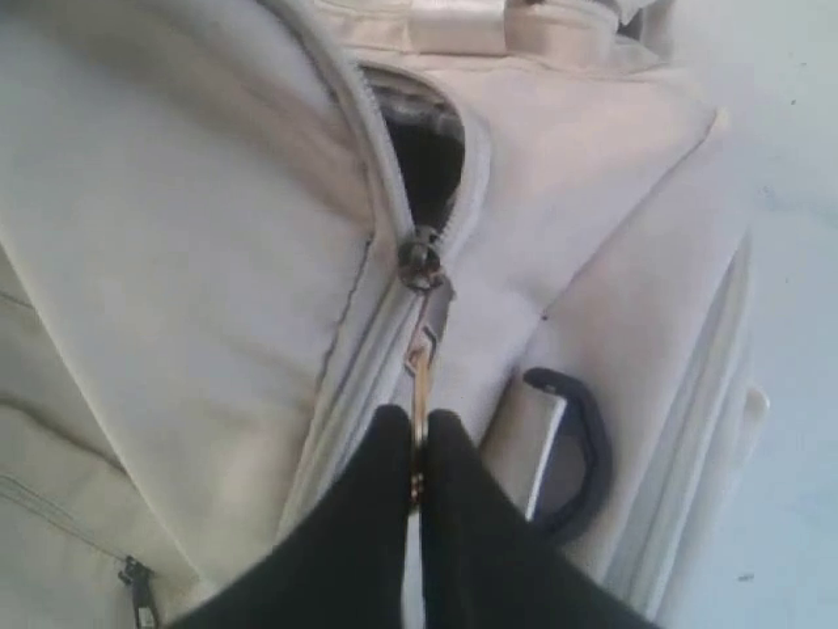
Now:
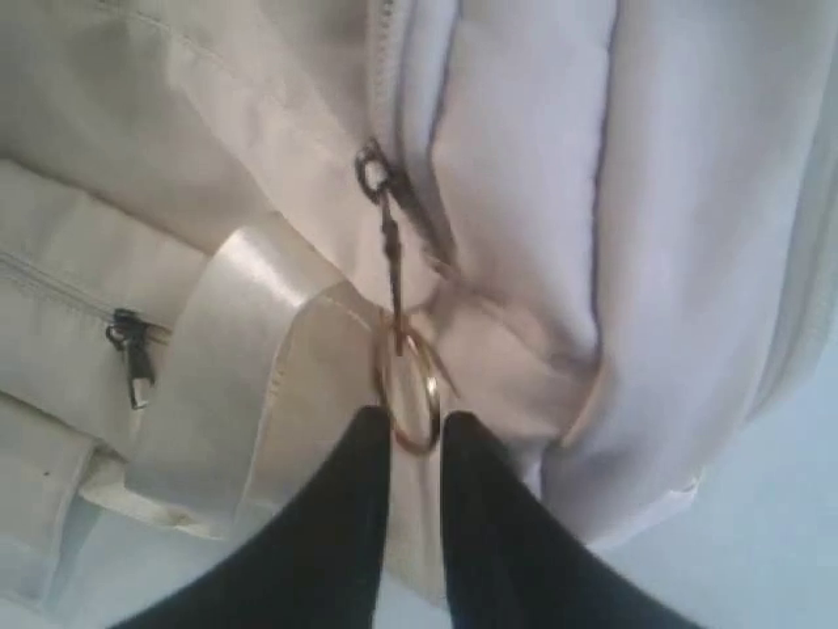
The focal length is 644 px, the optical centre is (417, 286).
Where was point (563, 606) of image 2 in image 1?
on the gripper
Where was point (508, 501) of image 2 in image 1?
on the gripper
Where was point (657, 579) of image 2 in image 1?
out of view
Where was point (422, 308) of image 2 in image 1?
out of view
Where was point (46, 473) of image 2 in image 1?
out of view
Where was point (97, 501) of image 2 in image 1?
out of view
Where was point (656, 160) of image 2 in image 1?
hidden
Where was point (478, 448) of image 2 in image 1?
on the gripper
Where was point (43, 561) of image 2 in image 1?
out of view
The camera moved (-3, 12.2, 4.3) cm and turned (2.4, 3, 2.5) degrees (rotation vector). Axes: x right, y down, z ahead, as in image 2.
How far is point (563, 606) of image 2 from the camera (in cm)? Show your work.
Match in image 1: it moves with the camera, so can't triangulate
Depth by eye ≈ 6.3 cm
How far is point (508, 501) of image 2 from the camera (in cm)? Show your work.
Match in image 1: it moves with the camera, so can't triangulate
Depth by eye ≈ 8.6 cm
